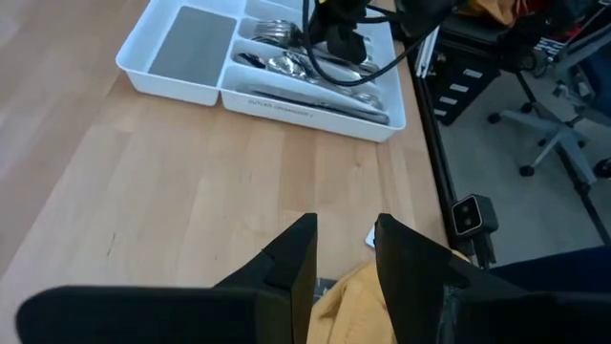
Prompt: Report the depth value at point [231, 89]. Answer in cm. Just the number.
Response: 42.8

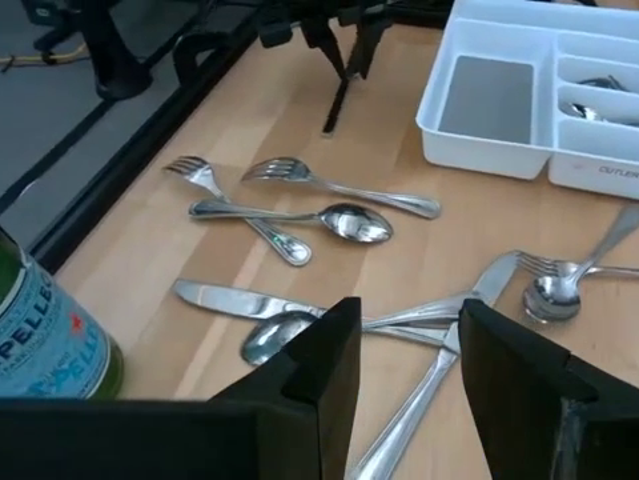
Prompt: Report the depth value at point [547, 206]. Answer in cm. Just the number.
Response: 37.2

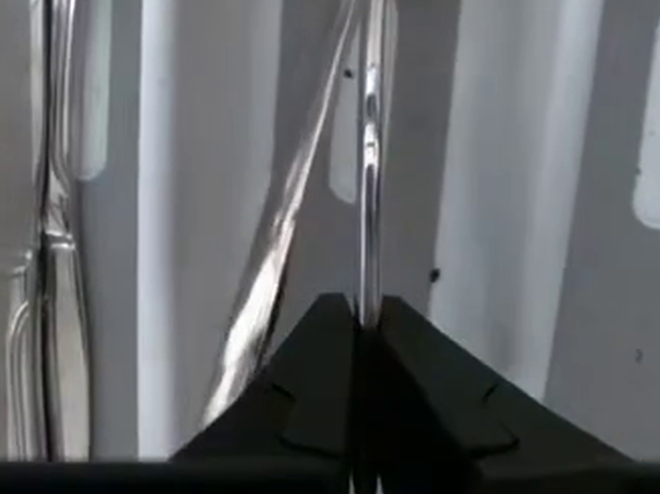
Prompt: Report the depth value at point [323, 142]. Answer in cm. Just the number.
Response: 13.4

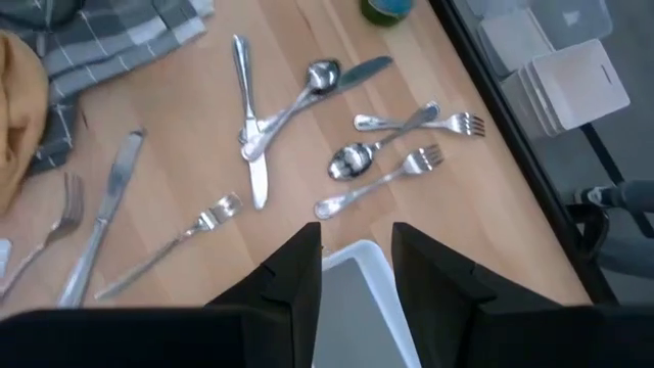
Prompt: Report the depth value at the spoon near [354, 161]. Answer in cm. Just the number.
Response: 40.7

